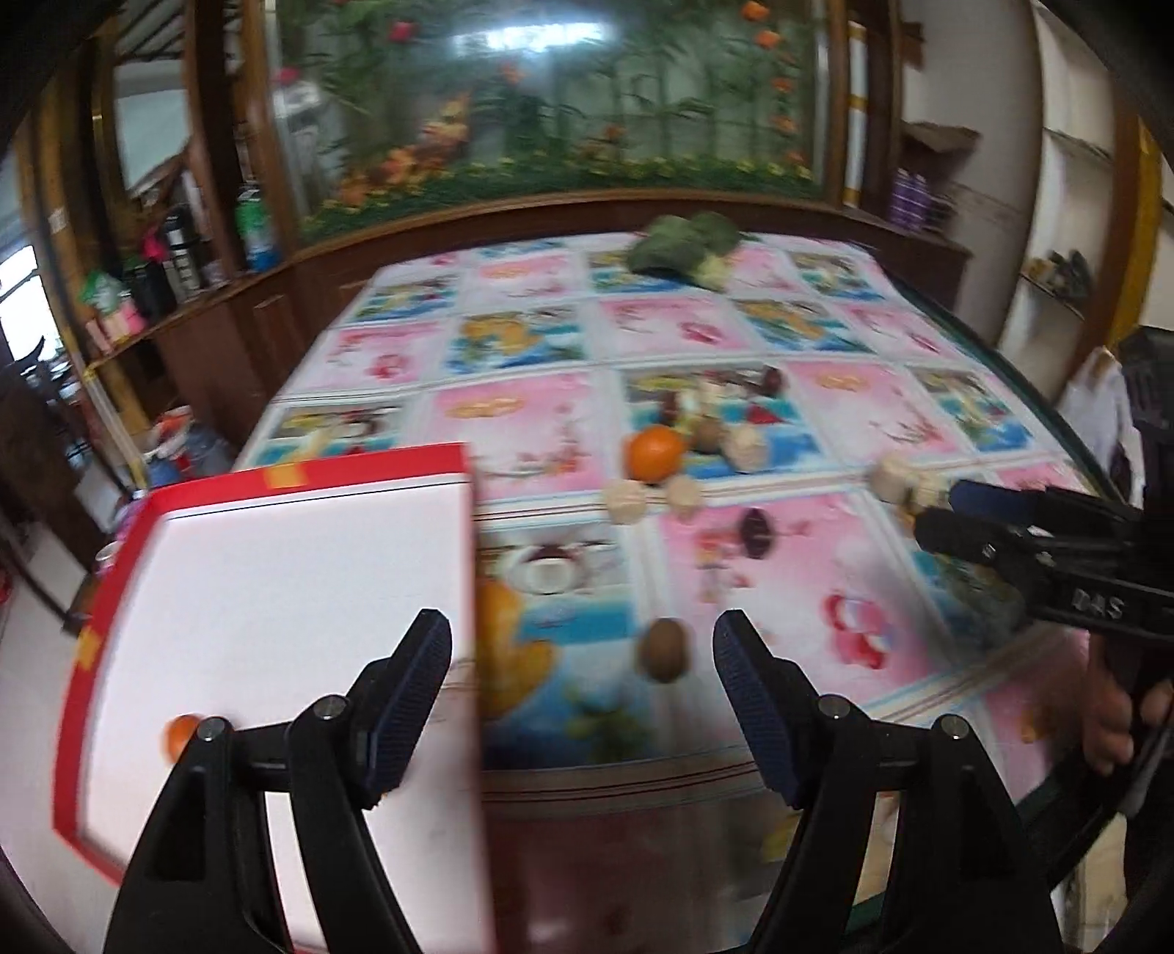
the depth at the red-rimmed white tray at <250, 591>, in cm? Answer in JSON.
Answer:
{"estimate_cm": 19.8}
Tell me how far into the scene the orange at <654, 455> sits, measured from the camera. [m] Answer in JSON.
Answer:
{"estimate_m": 0.236}
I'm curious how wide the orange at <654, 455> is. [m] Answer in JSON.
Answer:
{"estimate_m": 0.030}
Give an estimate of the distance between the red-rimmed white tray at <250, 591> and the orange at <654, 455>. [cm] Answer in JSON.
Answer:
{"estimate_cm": 23.7}
